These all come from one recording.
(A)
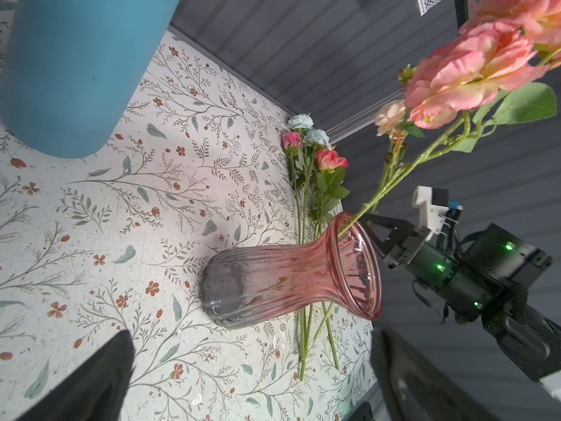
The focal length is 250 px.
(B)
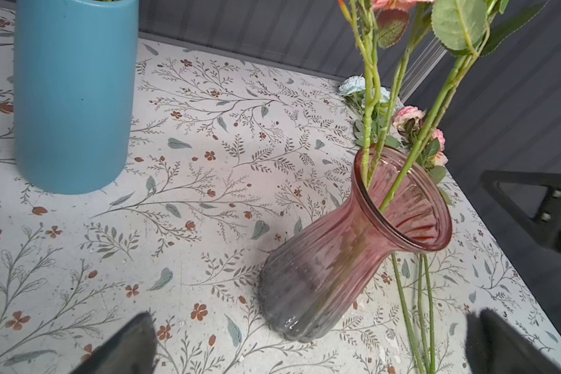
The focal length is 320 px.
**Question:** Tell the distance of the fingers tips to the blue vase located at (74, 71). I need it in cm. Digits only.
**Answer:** 26.0

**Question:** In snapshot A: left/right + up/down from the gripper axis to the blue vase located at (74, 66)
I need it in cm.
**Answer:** left: 12.8 and up: 9.0

